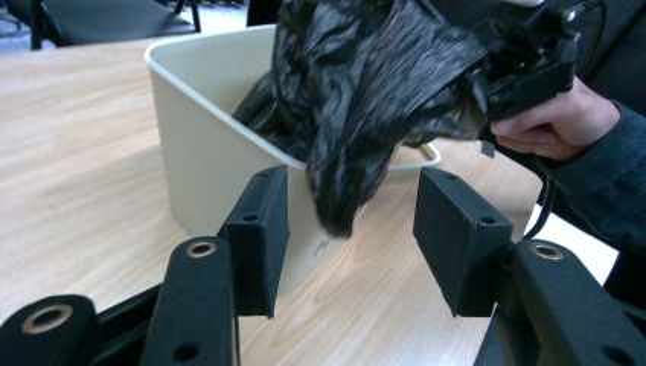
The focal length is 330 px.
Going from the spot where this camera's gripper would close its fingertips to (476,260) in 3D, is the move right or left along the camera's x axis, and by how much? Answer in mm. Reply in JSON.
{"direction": "right", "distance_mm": 25}

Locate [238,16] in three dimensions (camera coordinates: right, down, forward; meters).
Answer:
(-0.598, -1.183, 2.326)

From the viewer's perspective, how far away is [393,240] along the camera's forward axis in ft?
1.116

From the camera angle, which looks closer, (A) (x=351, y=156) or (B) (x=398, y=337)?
(A) (x=351, y=156)

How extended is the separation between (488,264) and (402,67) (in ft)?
0.396

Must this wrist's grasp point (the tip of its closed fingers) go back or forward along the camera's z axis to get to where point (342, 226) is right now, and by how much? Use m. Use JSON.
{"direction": "forward", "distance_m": 0.056}

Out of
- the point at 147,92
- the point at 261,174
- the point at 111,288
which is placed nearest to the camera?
the point at 261,174

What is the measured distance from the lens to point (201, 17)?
2142 mm

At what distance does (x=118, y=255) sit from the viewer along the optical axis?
10.03 inches

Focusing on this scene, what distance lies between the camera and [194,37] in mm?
238

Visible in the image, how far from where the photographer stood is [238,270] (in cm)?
7.4

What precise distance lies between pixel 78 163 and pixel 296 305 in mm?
244

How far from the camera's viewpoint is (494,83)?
27.0cm

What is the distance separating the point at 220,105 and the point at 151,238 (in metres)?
0.125

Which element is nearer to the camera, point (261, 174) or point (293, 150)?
point (261, 174)

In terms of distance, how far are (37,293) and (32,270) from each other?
2.0 centimetres

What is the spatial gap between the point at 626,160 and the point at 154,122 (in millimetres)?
466

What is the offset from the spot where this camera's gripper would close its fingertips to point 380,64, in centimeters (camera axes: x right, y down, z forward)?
(2.0, -6.8, 5.6)

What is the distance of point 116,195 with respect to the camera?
0.965 feet

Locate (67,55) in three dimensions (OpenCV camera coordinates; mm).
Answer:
(-336, -168, 432)

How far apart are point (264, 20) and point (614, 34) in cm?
128.0

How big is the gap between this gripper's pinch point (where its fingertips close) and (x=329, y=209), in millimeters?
52

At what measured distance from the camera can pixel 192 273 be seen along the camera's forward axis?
0.062 meters

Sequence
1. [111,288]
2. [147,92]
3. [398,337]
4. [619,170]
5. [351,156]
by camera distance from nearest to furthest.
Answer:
1. [351,156]
2. [111,288]
3. [398,337]
4. [619,170]
5. [147,92]

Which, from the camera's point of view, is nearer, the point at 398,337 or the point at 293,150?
the point at 293,150

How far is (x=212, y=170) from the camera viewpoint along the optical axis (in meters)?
0.215

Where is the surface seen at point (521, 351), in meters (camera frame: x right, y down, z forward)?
(0.038, 0.032, 0.062)
